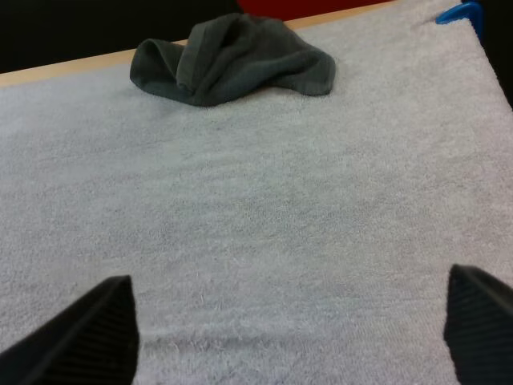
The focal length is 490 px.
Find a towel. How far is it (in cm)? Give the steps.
Pixel: (236, 54)
Opposite edges: (131, 68), (320, 50)
Apparent size = √((320 - 131)² + (68 - 50)²) = 190 px
Real size ≈ 23.6 cm
Depth = focal length × real size / apparent size = 490 × 23.6 / 190 = 60.9 cm
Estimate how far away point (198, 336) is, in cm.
36.8
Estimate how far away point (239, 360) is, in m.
0.346
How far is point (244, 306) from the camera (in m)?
0.377
